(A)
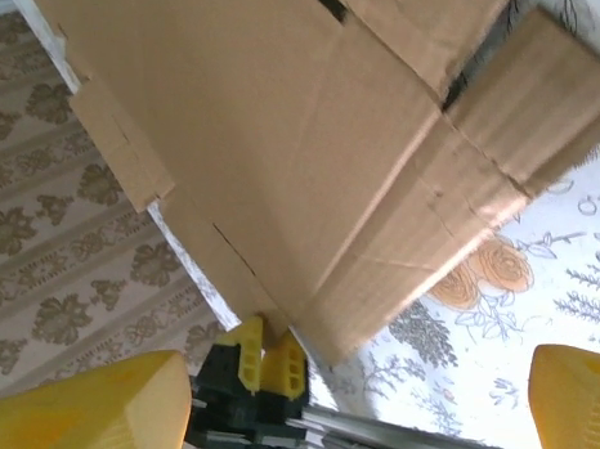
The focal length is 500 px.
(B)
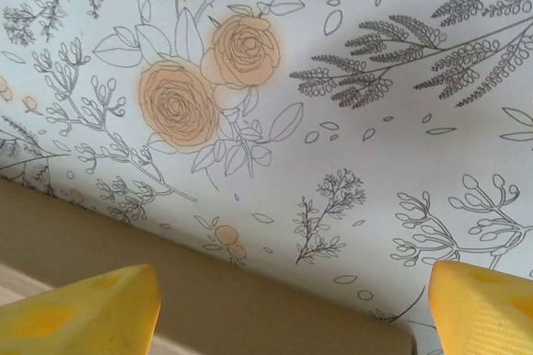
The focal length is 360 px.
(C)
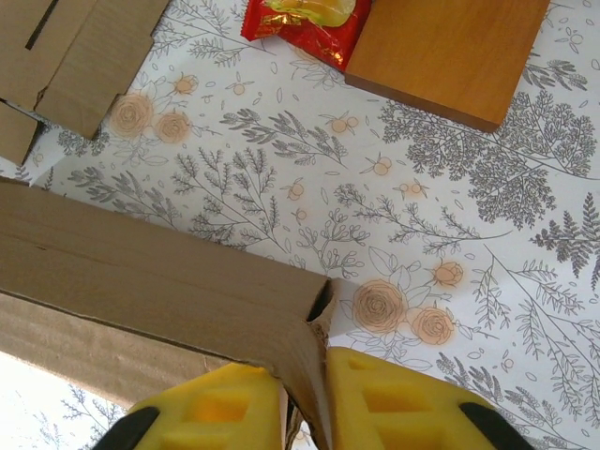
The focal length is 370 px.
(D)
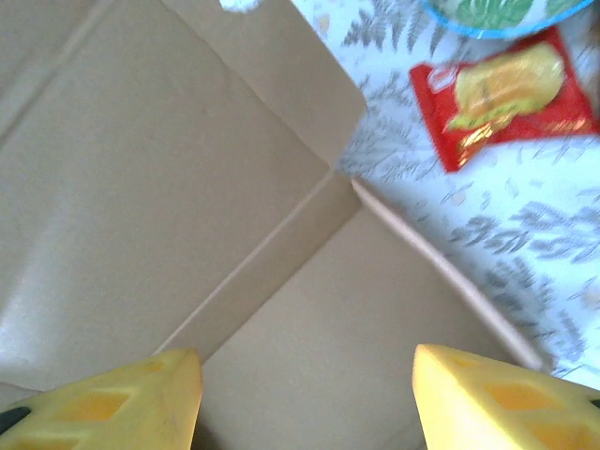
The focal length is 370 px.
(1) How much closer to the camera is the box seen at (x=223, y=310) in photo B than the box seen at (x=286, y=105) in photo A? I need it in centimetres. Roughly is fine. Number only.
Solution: 10
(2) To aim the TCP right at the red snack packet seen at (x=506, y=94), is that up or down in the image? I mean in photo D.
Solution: up
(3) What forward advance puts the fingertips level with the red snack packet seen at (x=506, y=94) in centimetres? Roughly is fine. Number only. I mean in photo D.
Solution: 17
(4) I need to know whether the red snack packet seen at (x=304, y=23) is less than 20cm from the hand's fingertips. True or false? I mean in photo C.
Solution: False
